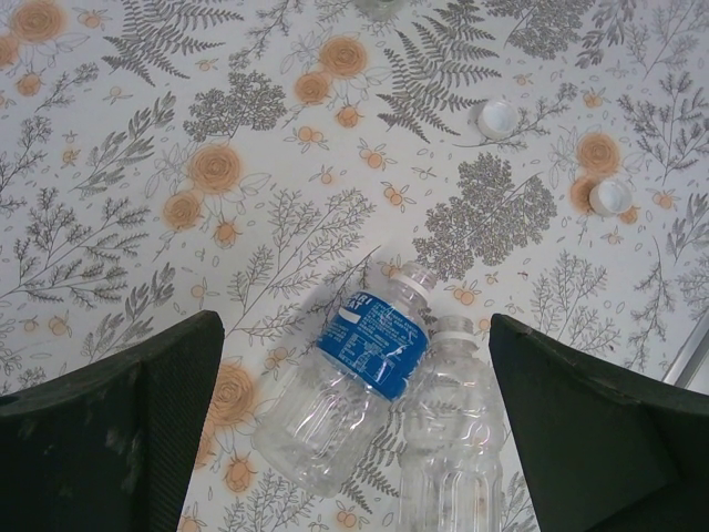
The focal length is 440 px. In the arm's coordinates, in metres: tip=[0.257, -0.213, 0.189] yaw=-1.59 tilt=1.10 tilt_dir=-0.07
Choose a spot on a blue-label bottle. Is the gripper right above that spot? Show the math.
Blue-label bottle: at (371, 355)
Spot straight below the gripper: (339, 341)
Error right in the image: about 0.019 m
Error up in the image: about -0.009 m
Image right, in the arm's axes = (cos(yaw), sin(yaw)) = (cos(-1.59), sin(-1.59)) = (-0.019, -1.000)
Image up, in the arm's axes = (-sin(yaw), cos(yaw)) = (1.000, -0.019)
Move = error right * image right + error up * image up = 0.019 * (-0.019, -1.000) + (-0.009) * (1.000, -0.019) = (-0.009, -0.019) m
New position = tip + move = (0.257, -0.213) + (-0.009, -0.019) = (0.248, -0.232) m
Distance to move = sqrt((-0.009)^2 + (-0.019)^2) = 0.021 m
Lined up (within 0.02 m)? 0.021 >= 0.02, so no
